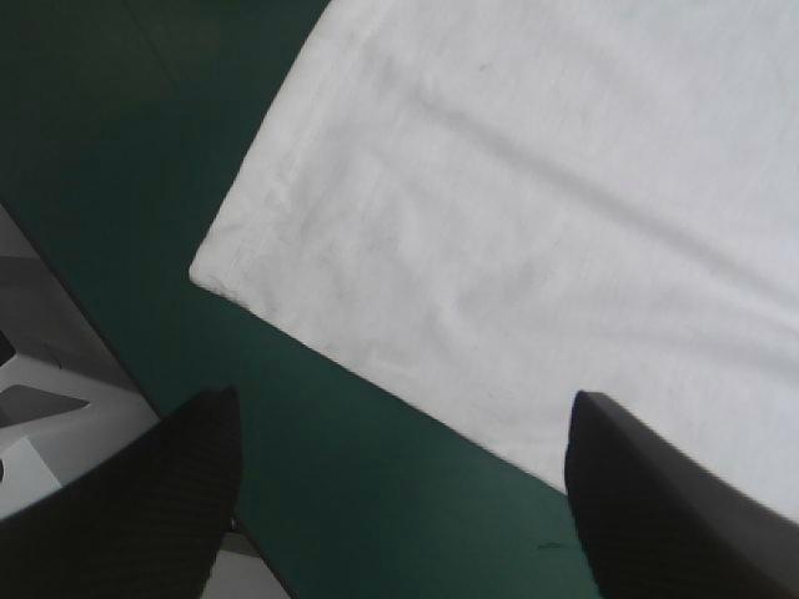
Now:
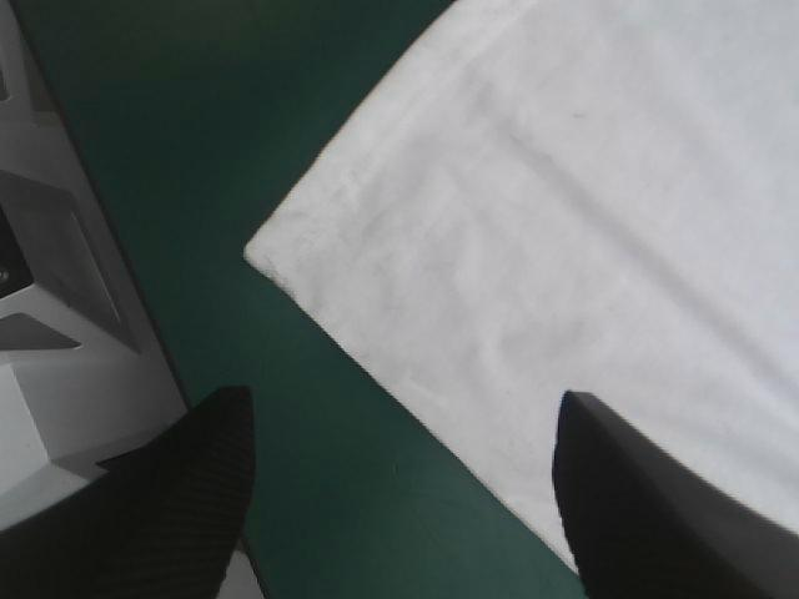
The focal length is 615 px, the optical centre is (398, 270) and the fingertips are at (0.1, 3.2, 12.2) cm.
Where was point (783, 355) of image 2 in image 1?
[735, 247]
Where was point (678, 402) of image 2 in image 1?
[641, 317]
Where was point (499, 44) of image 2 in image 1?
[391, 17]
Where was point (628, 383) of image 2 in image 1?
[589, 311]
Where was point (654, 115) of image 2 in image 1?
[557, 50]
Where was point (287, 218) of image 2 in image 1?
[224, 232]
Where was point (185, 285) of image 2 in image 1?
[142, 320]
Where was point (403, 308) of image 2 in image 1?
[356, 293]
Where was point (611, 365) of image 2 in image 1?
[568, 298]
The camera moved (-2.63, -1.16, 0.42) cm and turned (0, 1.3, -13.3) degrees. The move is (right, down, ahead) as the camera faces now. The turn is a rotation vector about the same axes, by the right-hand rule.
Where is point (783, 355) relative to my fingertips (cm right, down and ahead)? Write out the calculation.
Same point in image 1: (735, 247)
Lens distortion: small
Corrected for the turn = (735, 247) rotated by (0, -1.3, 13.3) degrees = (714, 323)
Shift in x = 714 − 783 = -69 px
Pixels from centre = 714 − 398 = 316 px
Depth = (focal length × move right − pixels from centre × move ahead) ÷ shift = (615 × (-2.63) − 316 × 0.42) ÷ (-69) = (-1617.45 − 132.72) ÷ (-69) = -1750.17 ÷ (-69) = 25.4 cm
Right of the camera ≈ 15.7 cm
Down from the camera ≈ 3.5 cm
Offset = (right, down, depth) − fingertips = (15.7, 3.5, 25.4) − (0.1, 3.2, 12.2) = (15.6, 0.3, 13.2) cm
Is that point where the fingertips would close? no
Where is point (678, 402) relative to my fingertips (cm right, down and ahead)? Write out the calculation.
Same point in image 1: (641, 317)
Lens distortion: small
Corrected for the turn = (641, 317) rotated by (0, -1.3, 13.3) degrees = (608, 369)
Shift in x = 608 − 678 = -70 px
Pixels from centre = 608 − 398 = 210 px
Depth = (focal length × move right − pixels from centre × move ahead) ÷ shift = (615 × (-2.63) − 210 × 0.42) ÷ (-70) = (-1617.45 − 88.2) ÷ (-70) = -1705.65 ÷ (-70) = 24.4 cm
Right of the camera = (x − centre x) × depth ÷ focal length = (678 − 398) × 24.4 ÷ 615 = 11.1 cm
Down from the camera = (y − centre y) × depth ÷ focal length = (402 − 270) × 24.4 ÷ 615 = 5.2 cm
Offset = (right, down, depth) − fingertips = (11.1, 5.2, 24.4) − (0.1, 3.2, 12.2) = (11.0, 2.0, 12.2) cm
Is that point where the fingertips would close? no
